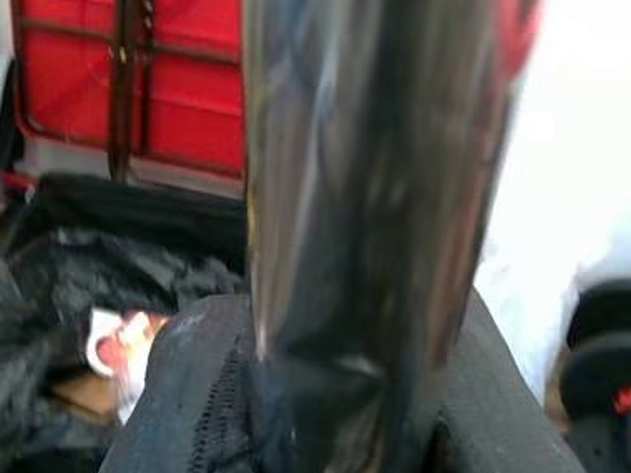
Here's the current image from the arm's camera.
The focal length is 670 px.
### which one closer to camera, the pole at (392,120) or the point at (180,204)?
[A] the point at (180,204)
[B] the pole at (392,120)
[B]

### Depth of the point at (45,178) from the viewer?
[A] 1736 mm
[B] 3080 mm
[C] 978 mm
[C]

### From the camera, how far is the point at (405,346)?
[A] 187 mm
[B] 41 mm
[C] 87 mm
[C]

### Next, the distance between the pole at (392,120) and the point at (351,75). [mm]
7 mm

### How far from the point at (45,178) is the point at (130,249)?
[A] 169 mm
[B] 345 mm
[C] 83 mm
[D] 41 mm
[A]

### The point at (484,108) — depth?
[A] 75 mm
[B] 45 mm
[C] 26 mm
[A]

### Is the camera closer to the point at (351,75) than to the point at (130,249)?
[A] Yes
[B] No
[A]

